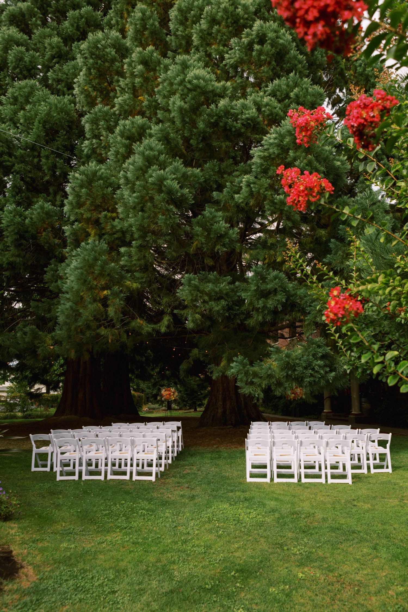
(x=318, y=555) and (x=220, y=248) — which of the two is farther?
(x=220, y=248)

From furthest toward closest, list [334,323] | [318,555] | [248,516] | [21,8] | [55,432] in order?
[21,8], [55,432], [248,516], [318,555], [334,323]

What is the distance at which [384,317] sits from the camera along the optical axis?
3896mm

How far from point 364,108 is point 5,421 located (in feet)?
95.6

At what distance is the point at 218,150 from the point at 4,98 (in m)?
7.87

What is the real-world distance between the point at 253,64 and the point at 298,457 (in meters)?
9.76

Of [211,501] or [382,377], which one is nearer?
[382,377]

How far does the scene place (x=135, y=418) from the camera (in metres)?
20.6

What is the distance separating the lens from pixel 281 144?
33.4ft

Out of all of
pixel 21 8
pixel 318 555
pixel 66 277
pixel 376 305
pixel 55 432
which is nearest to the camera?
pixel 376 305

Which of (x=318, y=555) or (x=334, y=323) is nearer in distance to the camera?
(x=334, y=323)

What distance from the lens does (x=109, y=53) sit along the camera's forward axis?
1321 cm

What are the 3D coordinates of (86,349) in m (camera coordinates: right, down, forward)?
(-3.33, 1.23, 12.97)

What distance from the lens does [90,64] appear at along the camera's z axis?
13312mm

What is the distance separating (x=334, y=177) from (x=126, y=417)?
14202 mm

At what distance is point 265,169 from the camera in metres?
10.7

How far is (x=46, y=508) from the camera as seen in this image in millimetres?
6582

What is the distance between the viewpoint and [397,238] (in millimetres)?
3145

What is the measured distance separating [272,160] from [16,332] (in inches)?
342

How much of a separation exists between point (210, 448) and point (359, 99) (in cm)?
1160

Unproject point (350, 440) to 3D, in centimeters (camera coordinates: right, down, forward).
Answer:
(283, 260, 883)

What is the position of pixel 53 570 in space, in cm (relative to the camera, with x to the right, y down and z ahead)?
(-147, 259, 446)

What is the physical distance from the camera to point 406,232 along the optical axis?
346 cm
